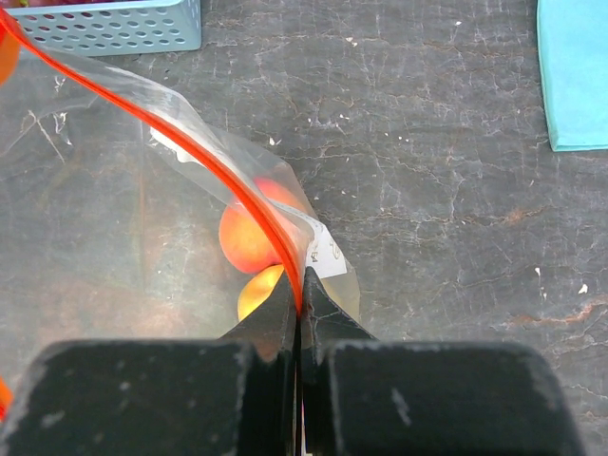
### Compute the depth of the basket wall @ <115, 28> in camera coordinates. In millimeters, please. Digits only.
309

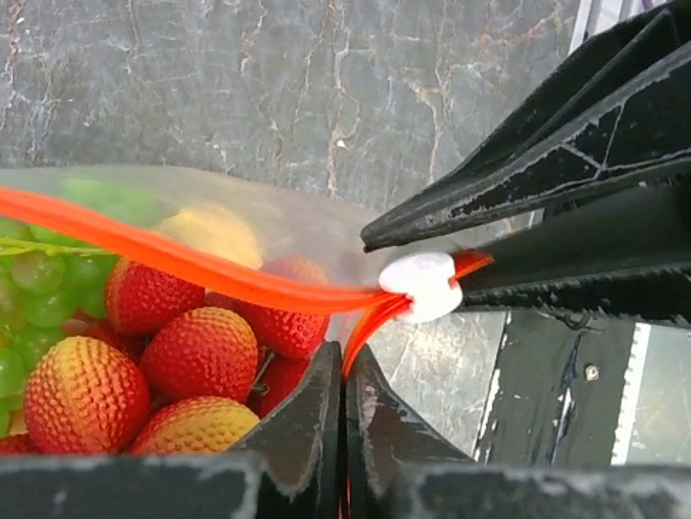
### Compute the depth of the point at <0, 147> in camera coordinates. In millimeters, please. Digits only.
302

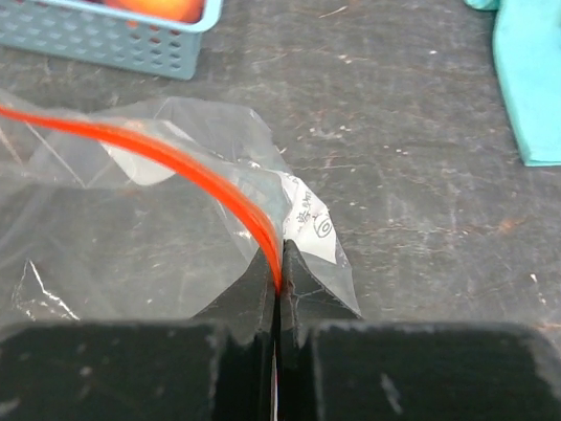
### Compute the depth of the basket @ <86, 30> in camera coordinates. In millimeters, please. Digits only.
294

